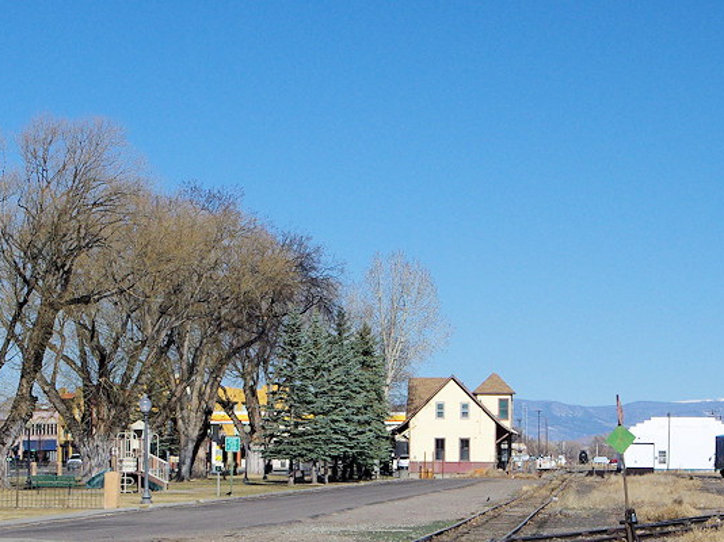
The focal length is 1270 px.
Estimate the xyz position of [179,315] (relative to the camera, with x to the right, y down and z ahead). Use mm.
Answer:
(-8888, 2183, 62250)

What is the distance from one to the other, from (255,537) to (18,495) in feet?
75.2

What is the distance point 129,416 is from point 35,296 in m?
8.25

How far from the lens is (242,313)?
68.5 meters

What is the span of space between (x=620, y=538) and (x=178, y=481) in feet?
164

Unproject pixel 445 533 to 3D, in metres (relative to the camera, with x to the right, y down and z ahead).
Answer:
(2.07, 6.51, 31.09)

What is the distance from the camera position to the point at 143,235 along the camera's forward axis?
5906 centimetres

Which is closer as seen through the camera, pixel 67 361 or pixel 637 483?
pixel 67 361

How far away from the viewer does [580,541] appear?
27.9 meters

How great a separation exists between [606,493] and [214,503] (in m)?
18.4

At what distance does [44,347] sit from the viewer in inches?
2200

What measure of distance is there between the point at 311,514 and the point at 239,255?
27234 mm

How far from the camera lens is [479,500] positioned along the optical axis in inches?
2158

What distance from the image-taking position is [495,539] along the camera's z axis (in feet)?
91.1

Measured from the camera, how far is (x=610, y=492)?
58834 mm

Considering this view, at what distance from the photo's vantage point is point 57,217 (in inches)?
2143

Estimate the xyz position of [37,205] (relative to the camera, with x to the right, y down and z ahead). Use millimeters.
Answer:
(-13828, -2750, 54967)

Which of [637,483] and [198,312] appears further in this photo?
[637,483]

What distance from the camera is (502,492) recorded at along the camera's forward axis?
217 feet

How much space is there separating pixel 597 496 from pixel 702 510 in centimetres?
1256
